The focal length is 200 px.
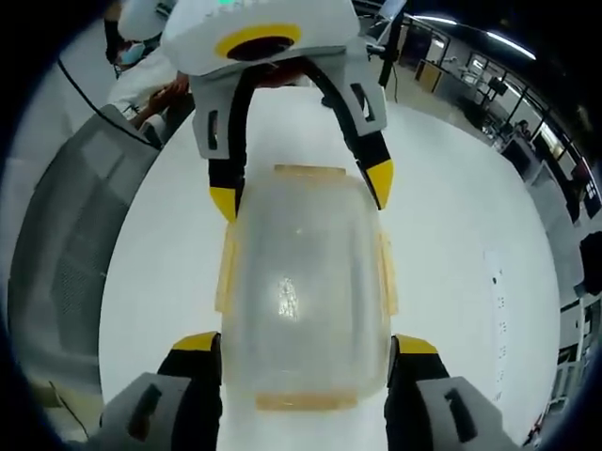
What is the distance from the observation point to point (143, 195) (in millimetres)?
235

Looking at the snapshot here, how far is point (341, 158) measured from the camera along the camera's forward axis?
0.279 meters

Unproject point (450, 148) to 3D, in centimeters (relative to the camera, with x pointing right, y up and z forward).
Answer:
(35.9, 22.2, 34.3)

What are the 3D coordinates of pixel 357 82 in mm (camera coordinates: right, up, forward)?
(32, 90, 83)

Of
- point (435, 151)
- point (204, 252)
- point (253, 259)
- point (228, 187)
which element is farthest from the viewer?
point (435, 151)

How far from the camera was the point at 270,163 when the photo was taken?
0.264 meters

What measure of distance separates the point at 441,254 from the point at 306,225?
0.188 meters

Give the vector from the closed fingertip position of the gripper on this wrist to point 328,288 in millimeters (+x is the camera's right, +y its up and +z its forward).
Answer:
(13, 11, 47)

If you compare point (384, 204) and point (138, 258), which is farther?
point (138, 258)

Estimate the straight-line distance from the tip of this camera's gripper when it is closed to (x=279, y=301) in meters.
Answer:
0.051

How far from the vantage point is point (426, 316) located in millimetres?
182

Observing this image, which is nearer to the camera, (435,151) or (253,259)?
(253,259)

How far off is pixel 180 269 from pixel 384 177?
0.221 m

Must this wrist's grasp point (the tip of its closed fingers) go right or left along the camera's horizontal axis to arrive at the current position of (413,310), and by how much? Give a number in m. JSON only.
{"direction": "right", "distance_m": 0.112}

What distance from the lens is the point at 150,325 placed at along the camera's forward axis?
0.160 metres

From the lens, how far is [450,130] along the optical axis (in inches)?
15.78

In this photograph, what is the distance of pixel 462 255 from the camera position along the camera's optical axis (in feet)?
0.718

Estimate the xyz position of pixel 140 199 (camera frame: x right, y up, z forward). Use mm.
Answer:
(-256, 64, 232)

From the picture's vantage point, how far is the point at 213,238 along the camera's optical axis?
0.211 metres

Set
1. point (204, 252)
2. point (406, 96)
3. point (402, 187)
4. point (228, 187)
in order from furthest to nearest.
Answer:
1. point (406, 96)
2. point (402, 187)
3. point (204, 252)
4. point (228, 187)

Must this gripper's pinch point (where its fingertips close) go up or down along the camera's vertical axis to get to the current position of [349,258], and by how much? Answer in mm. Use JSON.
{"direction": "up", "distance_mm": 37}

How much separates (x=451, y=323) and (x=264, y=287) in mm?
227

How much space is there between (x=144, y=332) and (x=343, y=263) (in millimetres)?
238

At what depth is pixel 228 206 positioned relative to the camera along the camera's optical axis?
0.472 feet

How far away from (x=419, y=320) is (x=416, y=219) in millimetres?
135

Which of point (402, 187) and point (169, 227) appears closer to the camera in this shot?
point (169, 227)

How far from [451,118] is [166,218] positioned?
150.90 inches
